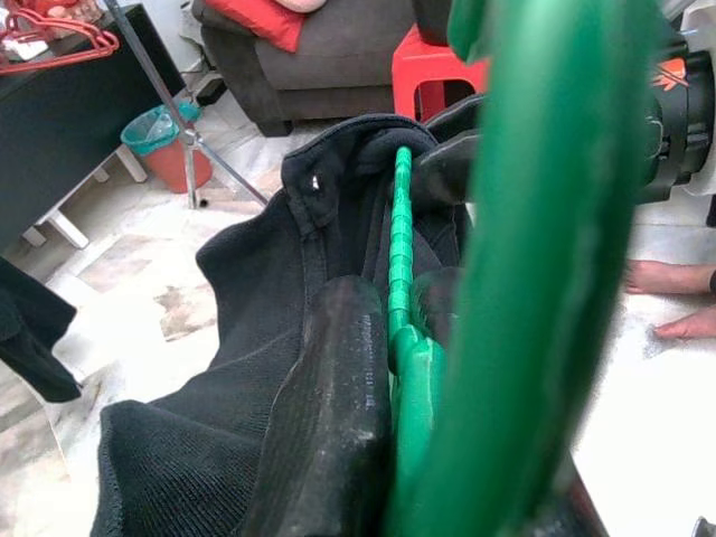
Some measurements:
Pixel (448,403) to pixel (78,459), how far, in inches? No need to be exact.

51 in

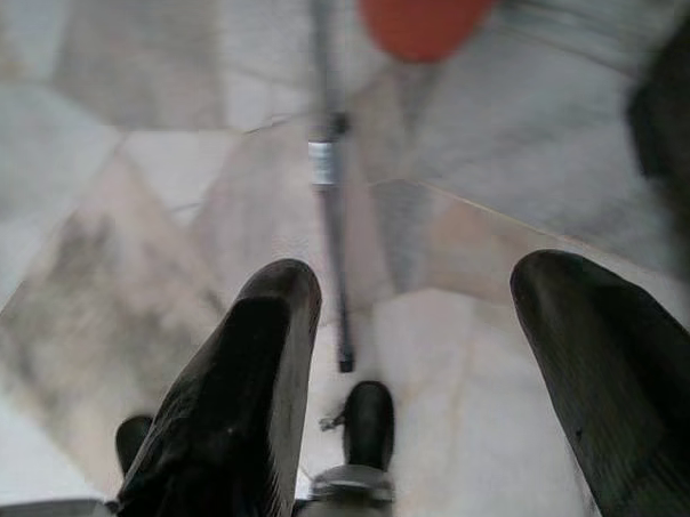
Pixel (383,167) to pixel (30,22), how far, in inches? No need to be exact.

28 in

